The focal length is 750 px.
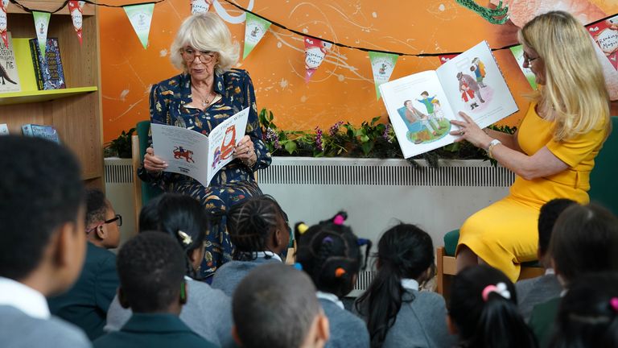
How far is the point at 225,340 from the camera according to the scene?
6.33 feet

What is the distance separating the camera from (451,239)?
2875 mm

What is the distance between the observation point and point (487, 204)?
3.38m

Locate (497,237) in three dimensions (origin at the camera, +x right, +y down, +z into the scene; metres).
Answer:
(0.66, 0.22, 2.63)

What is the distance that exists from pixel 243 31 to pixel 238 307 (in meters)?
2.54

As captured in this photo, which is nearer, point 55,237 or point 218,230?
point 55,237

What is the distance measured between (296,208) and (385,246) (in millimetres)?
1523

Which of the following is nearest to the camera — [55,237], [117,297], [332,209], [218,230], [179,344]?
[55,237]

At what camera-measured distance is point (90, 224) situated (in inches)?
93.7

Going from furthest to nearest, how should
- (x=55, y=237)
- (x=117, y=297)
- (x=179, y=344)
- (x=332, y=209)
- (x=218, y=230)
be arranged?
(x=332, y=209) > (x=218, y=230) > (x=117, y=297) > (x=179, y=344) > (x=55, y=237)

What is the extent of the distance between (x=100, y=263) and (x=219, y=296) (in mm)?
400

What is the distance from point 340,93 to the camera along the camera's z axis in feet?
12.0

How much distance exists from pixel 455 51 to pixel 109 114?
1812mm

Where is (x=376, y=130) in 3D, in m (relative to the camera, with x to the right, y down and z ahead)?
(0.32, -0.20, 3.49)

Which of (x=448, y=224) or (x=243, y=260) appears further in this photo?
(x=448, y=224)

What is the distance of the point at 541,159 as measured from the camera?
8.65 ft

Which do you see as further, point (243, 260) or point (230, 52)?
point (230, 52)

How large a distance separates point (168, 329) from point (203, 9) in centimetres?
240

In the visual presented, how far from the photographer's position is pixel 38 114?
3.60 m

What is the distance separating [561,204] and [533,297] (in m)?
0.33

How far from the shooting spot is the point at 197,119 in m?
3.17

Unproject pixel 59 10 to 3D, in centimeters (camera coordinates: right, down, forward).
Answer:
(-111, -72, 333)

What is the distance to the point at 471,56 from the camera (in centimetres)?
291
